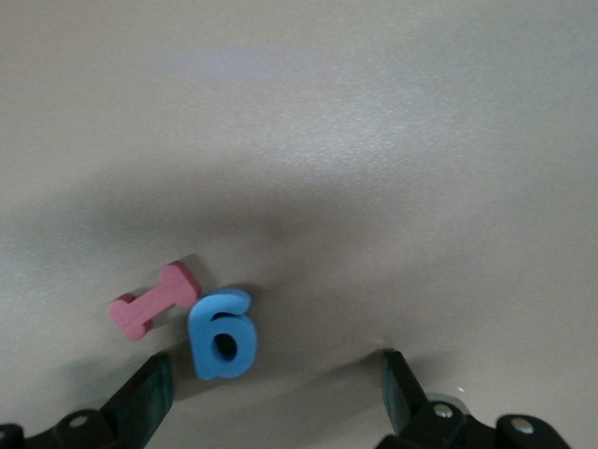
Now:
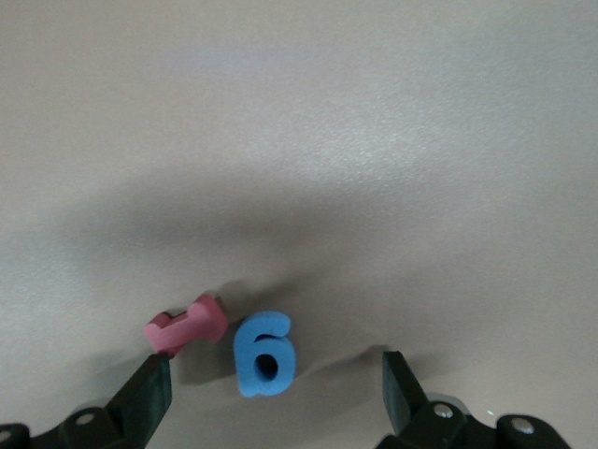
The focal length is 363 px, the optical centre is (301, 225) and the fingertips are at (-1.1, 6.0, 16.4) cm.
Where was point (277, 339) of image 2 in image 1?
[236, 317]
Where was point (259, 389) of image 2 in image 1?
[217, 371]
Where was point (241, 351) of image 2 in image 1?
[196, 330]
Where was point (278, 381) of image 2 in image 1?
[238, 362]
